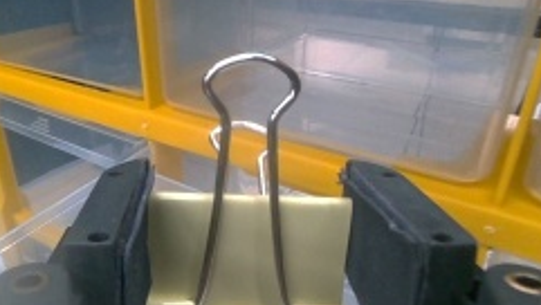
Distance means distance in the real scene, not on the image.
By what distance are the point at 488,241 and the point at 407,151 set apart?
1.31 inches

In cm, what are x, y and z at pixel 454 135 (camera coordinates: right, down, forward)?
(5.2, -0.5, 14.9)

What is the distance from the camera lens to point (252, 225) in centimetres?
9.0

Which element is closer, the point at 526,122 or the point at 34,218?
the point at 526,122

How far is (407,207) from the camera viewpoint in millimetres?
88

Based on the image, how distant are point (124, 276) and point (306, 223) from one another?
3.6cm

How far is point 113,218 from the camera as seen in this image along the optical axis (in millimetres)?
77

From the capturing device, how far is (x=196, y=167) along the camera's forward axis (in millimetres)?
191

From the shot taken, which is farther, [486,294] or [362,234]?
[362,234]

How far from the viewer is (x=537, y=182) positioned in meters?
0.135

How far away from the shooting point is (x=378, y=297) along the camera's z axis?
0.087 m

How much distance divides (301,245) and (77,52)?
0.229m

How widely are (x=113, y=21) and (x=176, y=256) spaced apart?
0.687 ft

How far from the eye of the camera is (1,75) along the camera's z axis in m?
0.230

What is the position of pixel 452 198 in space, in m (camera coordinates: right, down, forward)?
(0.049, 0.013, 0.140)

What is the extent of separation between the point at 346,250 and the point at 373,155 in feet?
0.223

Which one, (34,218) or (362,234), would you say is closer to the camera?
(362,234)

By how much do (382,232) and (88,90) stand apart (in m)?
0.161

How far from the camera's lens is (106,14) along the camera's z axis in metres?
0.266

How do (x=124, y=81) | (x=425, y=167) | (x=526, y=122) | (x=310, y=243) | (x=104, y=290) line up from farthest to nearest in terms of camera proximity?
(x=124, y=81) > (x=425, y=167) > (x=526, y=122) > (x=310, y=243) > (x=104, y=290)

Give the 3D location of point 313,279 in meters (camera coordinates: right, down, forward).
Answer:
(0.007, 0.023, 0.090)

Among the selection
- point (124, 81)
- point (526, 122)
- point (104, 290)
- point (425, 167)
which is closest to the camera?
point (104, 290)

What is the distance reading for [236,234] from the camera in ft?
0.292
